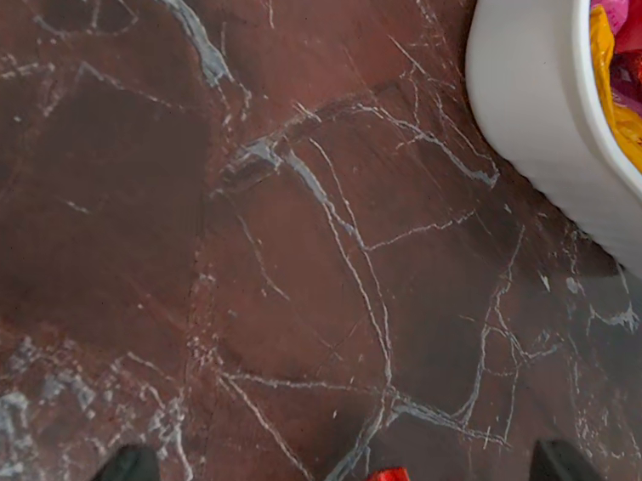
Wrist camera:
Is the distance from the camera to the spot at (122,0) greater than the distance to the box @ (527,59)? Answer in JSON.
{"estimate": false}

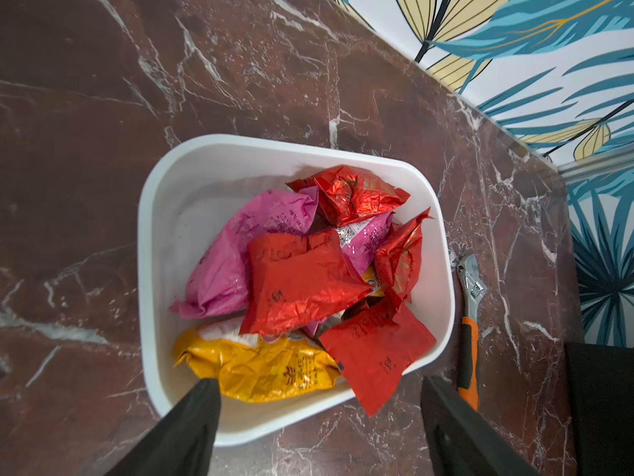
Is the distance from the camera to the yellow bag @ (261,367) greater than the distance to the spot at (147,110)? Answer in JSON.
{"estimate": false}

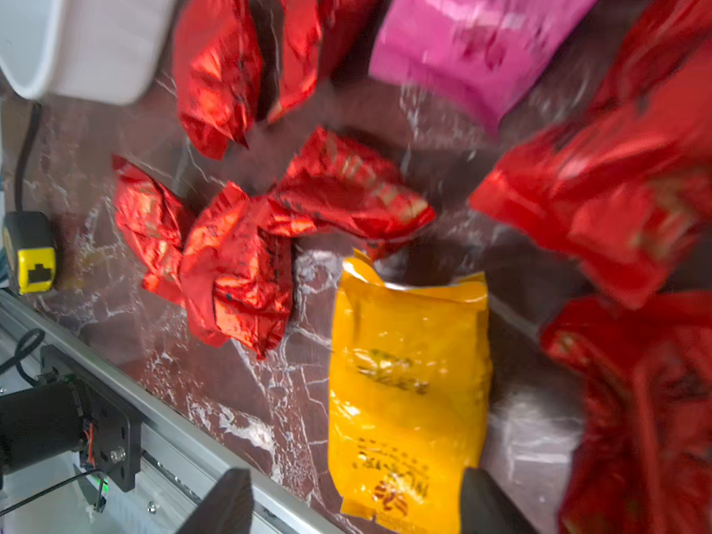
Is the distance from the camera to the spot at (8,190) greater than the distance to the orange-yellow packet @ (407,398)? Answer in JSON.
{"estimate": true}

